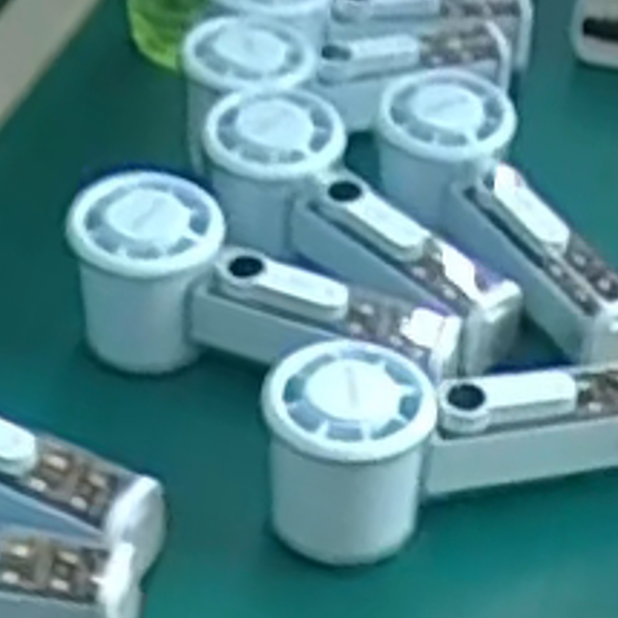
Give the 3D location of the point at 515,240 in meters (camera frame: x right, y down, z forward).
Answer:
(0.079, -0.027, 0.617)

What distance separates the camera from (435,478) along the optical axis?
21.62 inches

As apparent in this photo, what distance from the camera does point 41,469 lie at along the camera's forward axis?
1.785 feet

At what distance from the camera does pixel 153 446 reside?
640 mm

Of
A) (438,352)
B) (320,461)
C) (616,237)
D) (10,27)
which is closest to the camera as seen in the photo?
(320,461)

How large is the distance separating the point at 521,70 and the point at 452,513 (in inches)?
9.92

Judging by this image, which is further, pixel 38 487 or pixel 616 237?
pixel 616 237

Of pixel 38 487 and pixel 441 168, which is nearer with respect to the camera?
pixel 38 487

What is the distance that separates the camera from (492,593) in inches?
25.40

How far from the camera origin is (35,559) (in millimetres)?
516

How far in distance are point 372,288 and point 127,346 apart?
0.096m

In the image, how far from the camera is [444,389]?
54.4 centimetres

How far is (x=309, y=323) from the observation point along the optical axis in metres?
0.599

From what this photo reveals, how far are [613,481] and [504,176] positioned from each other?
125mm

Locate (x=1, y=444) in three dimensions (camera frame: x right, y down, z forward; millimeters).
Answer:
(-102, 45, 547)

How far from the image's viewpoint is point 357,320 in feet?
1.952

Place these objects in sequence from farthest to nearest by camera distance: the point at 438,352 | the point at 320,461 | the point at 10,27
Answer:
the point at 10,27
the point at 438,352
the point at 320,461

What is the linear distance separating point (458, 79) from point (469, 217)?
0.079 metres

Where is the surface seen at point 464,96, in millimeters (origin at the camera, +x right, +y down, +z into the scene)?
(63, -87, 661)

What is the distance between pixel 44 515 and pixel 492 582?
0.194 m

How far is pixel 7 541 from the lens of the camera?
1.703 ft

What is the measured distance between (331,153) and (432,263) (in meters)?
0.064

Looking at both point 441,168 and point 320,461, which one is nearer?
point 320,461
